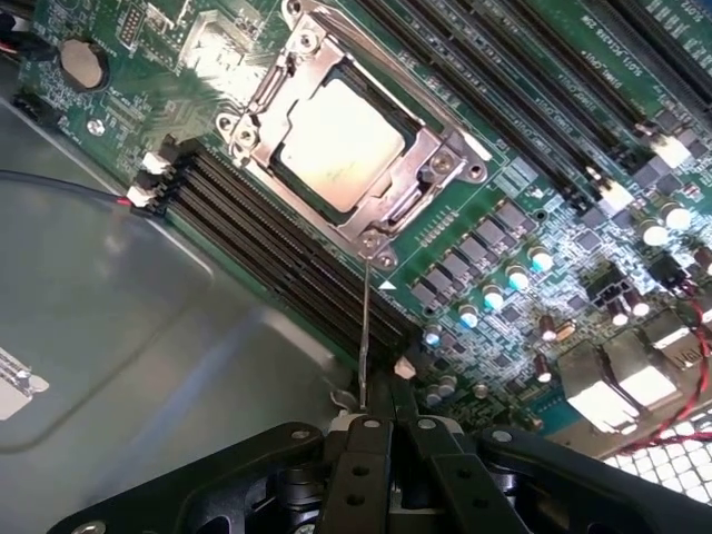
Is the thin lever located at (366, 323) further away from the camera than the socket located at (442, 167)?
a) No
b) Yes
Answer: b
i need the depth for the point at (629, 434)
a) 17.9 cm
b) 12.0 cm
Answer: a
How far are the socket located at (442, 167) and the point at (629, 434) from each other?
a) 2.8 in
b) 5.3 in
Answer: b
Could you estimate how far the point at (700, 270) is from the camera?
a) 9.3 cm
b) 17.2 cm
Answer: b
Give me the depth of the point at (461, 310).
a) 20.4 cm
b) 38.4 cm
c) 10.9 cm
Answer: a
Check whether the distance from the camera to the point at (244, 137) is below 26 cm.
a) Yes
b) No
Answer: a
